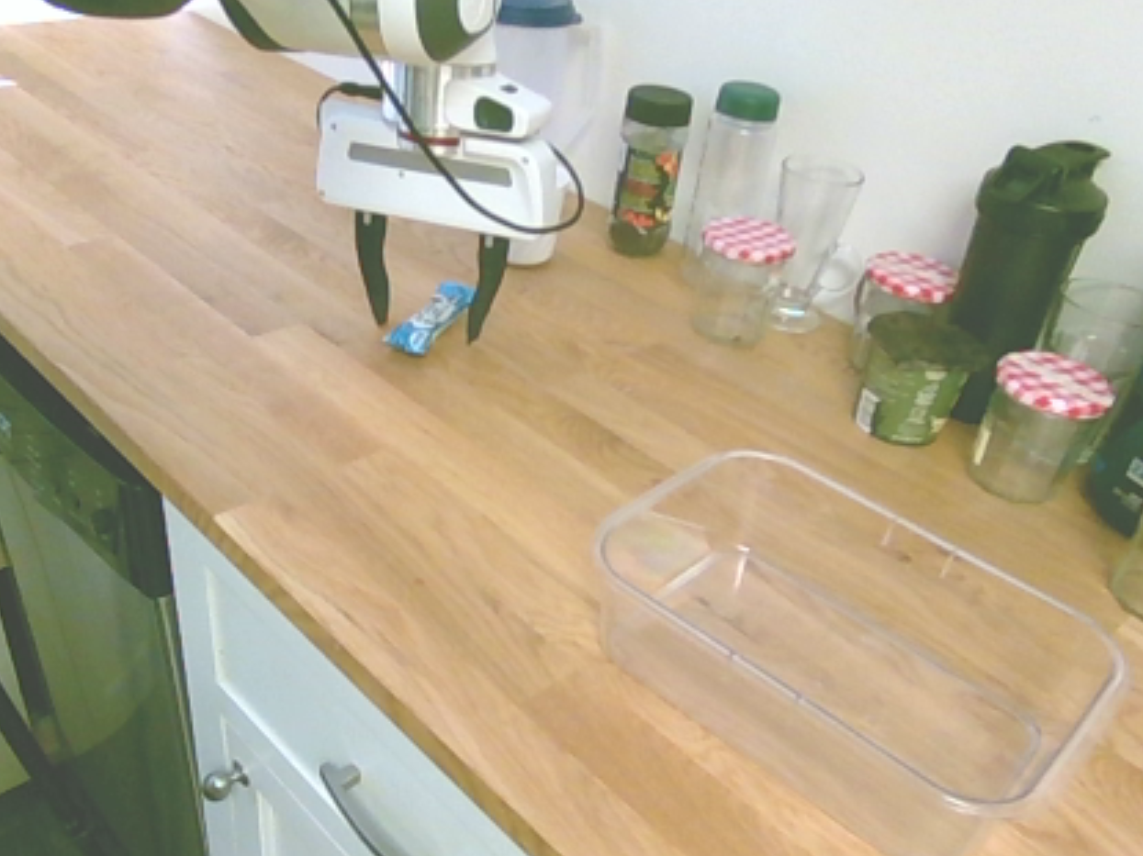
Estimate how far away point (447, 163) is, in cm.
84.1
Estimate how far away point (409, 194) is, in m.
0.86
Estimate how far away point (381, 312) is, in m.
0.93
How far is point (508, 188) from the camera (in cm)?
83.1
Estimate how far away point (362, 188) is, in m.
0.87
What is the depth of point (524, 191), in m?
0.82
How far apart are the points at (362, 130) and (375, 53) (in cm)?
13.1
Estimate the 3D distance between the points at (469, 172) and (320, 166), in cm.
13.0
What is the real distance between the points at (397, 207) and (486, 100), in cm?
12.2
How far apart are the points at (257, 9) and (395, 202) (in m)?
0.19
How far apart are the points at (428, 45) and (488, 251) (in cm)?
19.2
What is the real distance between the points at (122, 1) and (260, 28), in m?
0.41
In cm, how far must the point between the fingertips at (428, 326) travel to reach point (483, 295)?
6.8
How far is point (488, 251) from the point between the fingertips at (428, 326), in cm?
9.6
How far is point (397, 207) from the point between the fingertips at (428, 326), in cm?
10.6
